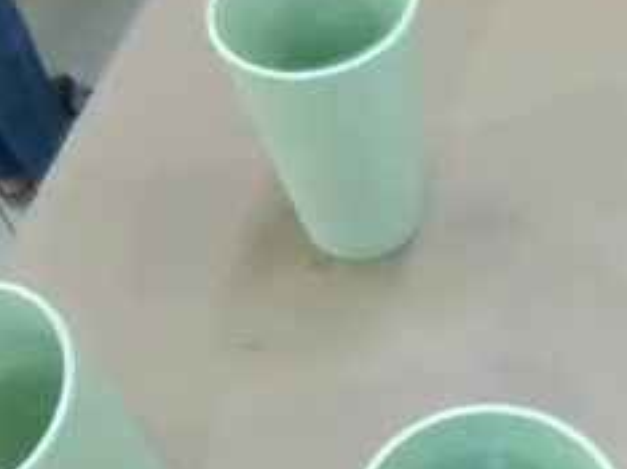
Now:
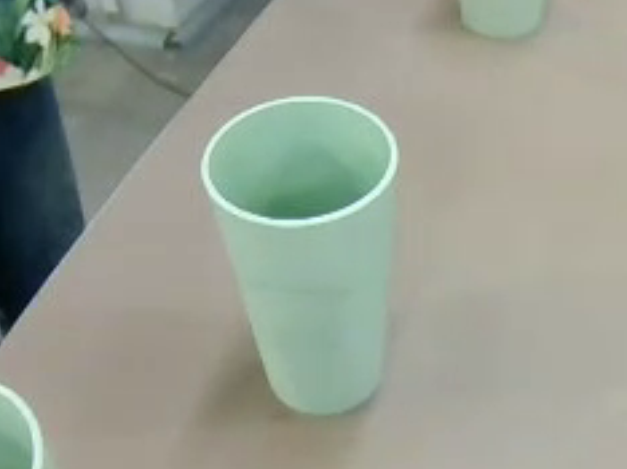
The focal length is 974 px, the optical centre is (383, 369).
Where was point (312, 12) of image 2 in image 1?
out of view
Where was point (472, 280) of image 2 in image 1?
[509, 99]
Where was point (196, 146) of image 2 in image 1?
out of view
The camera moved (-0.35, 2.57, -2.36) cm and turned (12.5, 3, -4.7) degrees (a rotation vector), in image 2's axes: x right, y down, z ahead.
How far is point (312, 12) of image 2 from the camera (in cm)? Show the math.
Match in image 1: out of view, so can't triangulate
Depth by eye: about 78.8 cm
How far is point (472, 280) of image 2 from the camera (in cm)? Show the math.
Match in image 1: (509, 99)
Lens distortion: too large to triangulate
Depth by eye: about 59.7 cm
